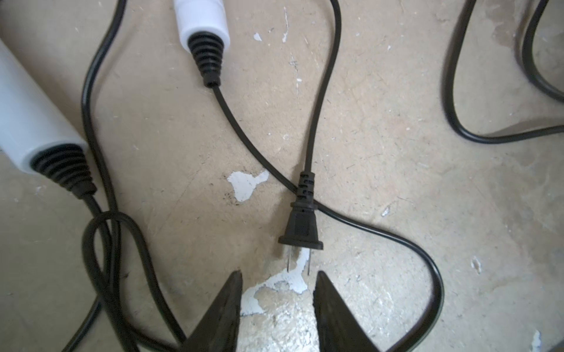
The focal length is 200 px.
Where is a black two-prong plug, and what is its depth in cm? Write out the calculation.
Location: (300, 235)
Opposite edges: (300, 247), (310, 172)
Size in the image = sqrt((310 - 300)^2 + (247 - 172)^2) = 76 px
Physical size: about 4.5 cm
Distance = focal length * physical size / size in the image = 200 * 4.5 / 76 = 11.8 cm
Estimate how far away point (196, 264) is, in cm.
13.2
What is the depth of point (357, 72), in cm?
15.5
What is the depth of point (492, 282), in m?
0.14
